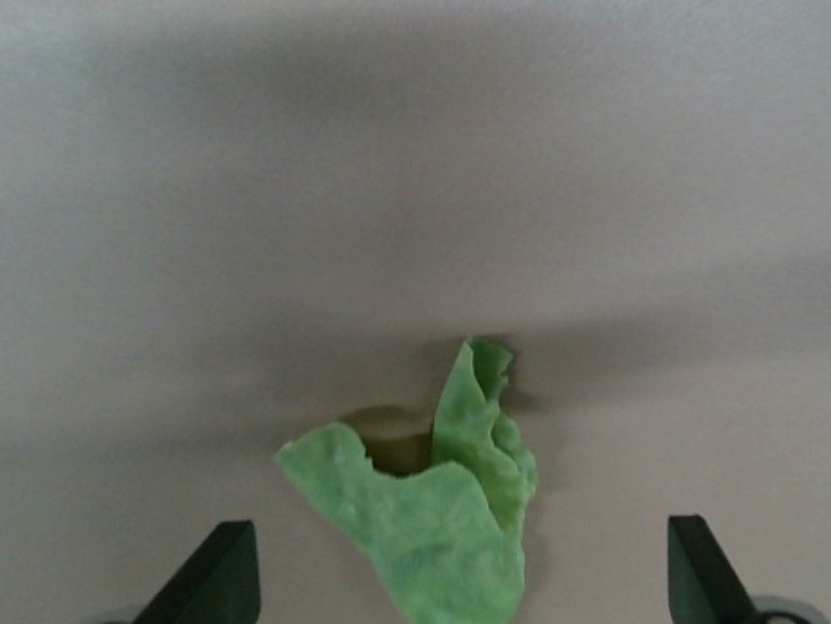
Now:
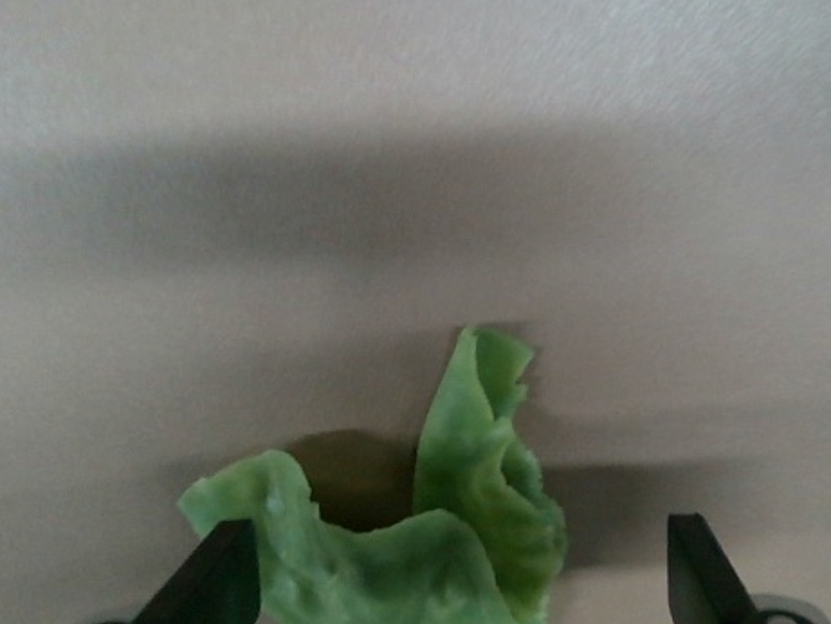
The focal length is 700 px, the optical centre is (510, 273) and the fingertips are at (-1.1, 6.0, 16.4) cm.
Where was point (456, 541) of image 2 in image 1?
[462, 483]
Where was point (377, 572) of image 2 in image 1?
[410, 502]
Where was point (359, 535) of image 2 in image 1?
[399, 479]
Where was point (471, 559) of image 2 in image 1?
[472, 494]
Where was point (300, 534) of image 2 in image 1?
[358, 477]
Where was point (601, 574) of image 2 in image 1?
[563, 497]
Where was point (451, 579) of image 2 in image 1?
[459, 506]
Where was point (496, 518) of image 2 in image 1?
[488, 465]
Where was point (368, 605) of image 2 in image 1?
[405, 521]
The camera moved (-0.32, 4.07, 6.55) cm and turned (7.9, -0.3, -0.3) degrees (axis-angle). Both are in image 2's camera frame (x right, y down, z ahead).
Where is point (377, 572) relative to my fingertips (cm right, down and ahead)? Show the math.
Same point in image 1: (410, 502)
Lens distortion: small
Without the rotation = (410, 502) rotated by (-7.9, 0.3, 0.3) degrees = (407, 614)
Shift in y = 614 - 572 = 42 px
Pixels from centre = 614 - 273 = 341 px
Depth = (focal length × move down - pixels from centre × move ahead) / shift = (700 × 4.07 - 341 × 6.55) / 42 = (2849 - 2233.55) / 42 = 615.45 / 42 = 14.7 cm
Right of the camera = (x - centre x) × depth / focal length = (377 - 510) × 14.7 / 700 = -2.8 cm
Down from the camera = (y - centre y) × depth / focal length = (572 - 273) × 14.7 / 700 = 6.3 cm
Offset = (right, down, depth) - fingertips = (-2.8, 6.3, 14.7) - (-1.1, 6.0, 16.4) = (-1.7, 0.3, -1.7) cm
Is that point where the fingertips would close? yes
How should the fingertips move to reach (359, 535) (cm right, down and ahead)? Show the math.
Same point in image 1: (399, 479)
Lens distortion: small
Without the rotation = (399, 479) rotated by (-7.9, 0.3, 0.3) degrees = (396, 588)
Shift in y = 588 - 535 = 53 px
Pixels from centre = 588 - 273 = 315 px
Depth = (focal length × move down - pixels from centre × move ahead) / shift = (700 × 4.07 - 315 × 6.55) / 53 = (2849 - 2063.25) / 53 = 785.75 / 53 = 14.8 cm
Right of the camera = (x - centre x) × depth / focal length = (359 - 510) × 14.8 / 700 = -3.2 cm
Down from the camera = (y - centre y) × depth / focal length = (535 - 273) × 14.8 / 700 = 5.5 cm
Offset = (right, down, depth) - fingertips = (-3.2, 5.5, 14.8) - (-1.1, 6.0, 16.4) = (-2.1, -0.5, -1.6) cm
Is that point where the fingertips would close? maybe
